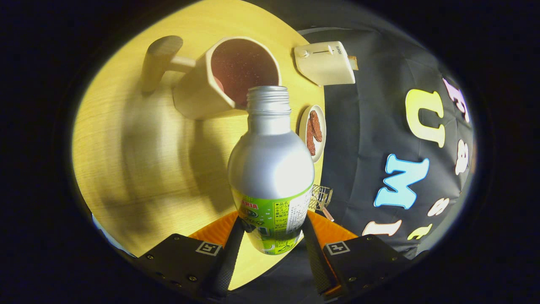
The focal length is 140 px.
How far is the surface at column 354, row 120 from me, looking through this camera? Roughly 57.1 cm.
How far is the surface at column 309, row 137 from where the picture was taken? Roughly 44.9 cm from the viewpoint.
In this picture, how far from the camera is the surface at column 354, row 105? Close to 55.1 cm.
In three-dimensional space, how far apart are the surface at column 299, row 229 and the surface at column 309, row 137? Roughly 38.1 cm in a straight line.
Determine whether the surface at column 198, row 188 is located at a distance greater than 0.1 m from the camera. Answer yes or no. yes
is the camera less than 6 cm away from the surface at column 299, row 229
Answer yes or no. no
